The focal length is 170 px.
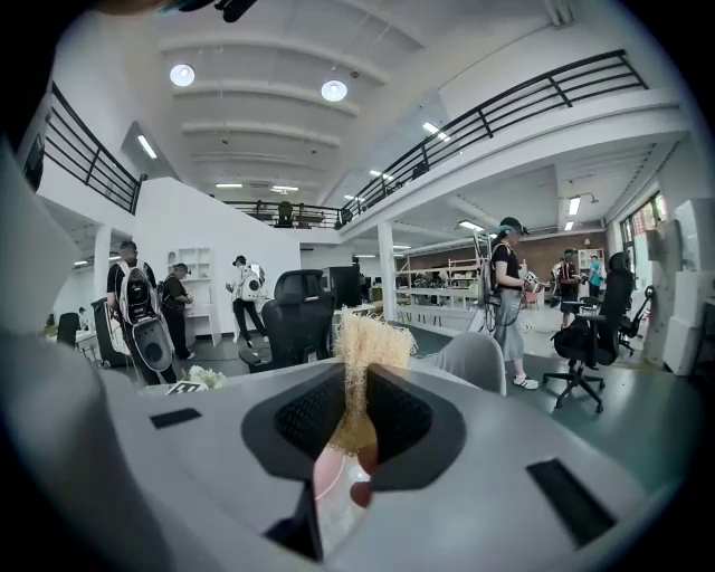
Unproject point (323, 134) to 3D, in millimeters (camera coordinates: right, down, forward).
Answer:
(-1146, -4903, 4570)

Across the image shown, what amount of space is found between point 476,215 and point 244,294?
209.19 inches

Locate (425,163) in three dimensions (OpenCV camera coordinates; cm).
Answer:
(133.8, -229.7, 280.3)

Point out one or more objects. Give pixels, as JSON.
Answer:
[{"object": "sponge", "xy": [365, 346]}]

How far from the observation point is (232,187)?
218.55 inches

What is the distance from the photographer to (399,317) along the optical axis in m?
4.090

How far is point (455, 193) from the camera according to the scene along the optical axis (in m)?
2.389

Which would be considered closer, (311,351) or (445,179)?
(311,351)

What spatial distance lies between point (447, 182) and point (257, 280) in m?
3.623

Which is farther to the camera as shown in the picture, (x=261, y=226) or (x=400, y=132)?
(x=400, y=132)

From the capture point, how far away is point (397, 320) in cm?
392.3

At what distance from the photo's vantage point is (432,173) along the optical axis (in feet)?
7.883

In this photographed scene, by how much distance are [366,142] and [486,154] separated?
12.588 ft

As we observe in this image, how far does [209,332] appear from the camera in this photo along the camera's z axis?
268.2 centimetres

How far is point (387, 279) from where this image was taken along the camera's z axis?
381.9cm

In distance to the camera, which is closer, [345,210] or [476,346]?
[476,346]

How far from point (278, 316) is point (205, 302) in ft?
10.642

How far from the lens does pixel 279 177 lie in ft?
19.835
